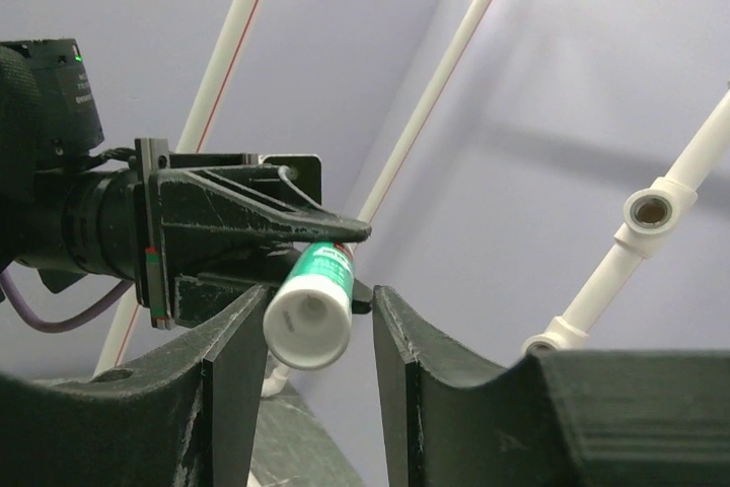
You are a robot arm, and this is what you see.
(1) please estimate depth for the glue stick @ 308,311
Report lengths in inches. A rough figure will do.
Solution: 4 in.
